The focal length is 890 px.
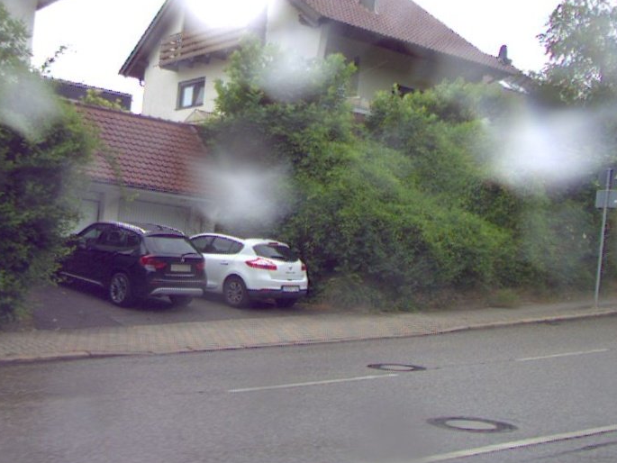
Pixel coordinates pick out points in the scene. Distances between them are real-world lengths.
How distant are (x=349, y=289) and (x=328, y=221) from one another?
156 cm

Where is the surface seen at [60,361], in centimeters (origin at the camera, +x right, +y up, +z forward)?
(-324, -164, 1129)

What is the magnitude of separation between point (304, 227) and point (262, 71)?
4619mm

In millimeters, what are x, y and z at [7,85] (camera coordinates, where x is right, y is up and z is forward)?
(-4512, 2149, 12874)

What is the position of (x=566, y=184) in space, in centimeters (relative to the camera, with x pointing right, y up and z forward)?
(703, 126, 2772)

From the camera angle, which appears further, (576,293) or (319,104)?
(576,293)

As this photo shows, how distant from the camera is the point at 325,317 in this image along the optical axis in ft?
58.9

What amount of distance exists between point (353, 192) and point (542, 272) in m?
8.44

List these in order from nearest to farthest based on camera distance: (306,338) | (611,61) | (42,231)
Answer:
(42,231) < (306,338) < (611,61)

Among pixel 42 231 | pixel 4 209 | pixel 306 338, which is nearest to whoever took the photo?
pixel 4 209

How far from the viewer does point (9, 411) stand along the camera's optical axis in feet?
43.6

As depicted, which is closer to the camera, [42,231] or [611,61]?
[42,231]

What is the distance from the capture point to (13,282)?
13.6m

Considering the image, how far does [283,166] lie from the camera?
22.3 m

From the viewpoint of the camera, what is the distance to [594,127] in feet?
110

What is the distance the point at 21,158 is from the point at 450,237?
12.0m

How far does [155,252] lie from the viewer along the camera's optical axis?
17.1 m

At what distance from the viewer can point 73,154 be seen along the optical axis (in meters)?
13.7

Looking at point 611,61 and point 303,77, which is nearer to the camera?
point 303,77

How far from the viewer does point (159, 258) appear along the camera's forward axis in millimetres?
17215

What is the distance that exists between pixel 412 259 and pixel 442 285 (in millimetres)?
1849

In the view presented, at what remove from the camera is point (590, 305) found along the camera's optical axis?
24.4 meters

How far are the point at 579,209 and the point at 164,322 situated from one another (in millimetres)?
15357
